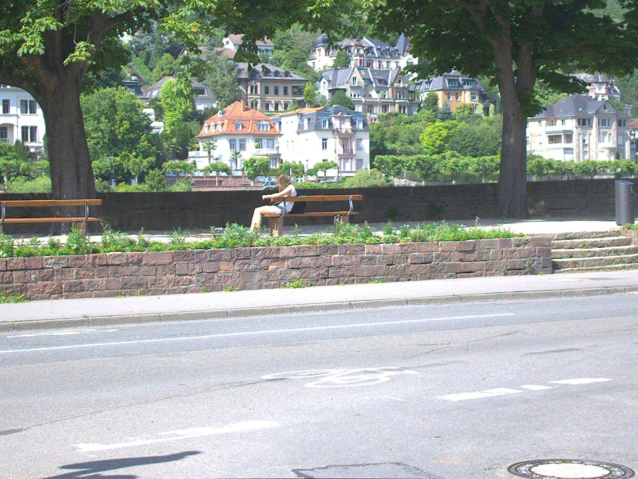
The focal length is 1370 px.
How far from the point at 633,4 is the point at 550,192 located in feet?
18.3

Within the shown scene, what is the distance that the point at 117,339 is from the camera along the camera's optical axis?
14.9m

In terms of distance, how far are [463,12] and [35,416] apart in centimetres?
2652

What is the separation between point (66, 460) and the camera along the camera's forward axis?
26.8ft

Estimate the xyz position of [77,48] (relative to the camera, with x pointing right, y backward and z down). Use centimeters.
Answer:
(-503, -2841, -394)

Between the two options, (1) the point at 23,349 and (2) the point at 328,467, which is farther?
(1) the point at 23,349

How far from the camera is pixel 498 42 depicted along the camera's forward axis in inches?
1361

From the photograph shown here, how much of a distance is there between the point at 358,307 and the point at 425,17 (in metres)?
18.6

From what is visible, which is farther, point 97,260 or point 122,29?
point 122,29

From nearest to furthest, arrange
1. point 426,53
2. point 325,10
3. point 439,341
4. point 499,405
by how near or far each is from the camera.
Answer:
point 499,405 < point 439,341 < point 325,10 < point 426,53

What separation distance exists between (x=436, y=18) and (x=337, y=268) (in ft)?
52.1

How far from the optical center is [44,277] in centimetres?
2024

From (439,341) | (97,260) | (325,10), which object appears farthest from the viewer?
(325,10)

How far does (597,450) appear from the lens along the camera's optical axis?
829 cm

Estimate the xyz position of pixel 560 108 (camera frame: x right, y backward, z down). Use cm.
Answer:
(604, -3423, -326)

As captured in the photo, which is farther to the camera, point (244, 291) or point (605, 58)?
point (605, 58)

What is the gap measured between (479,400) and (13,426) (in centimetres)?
340

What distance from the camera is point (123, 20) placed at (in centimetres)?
2860

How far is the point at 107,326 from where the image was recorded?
694 inches

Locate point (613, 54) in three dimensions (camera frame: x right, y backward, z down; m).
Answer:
(7.62, -35.39, -4.76)

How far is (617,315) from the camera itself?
1634 cm

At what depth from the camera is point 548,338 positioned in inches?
559

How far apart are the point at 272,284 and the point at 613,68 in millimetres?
18816
